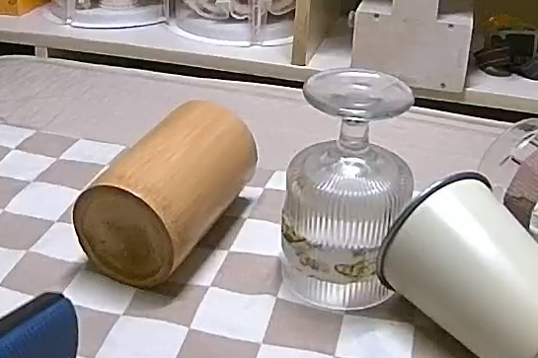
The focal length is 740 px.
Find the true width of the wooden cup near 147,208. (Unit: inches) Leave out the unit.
2.7
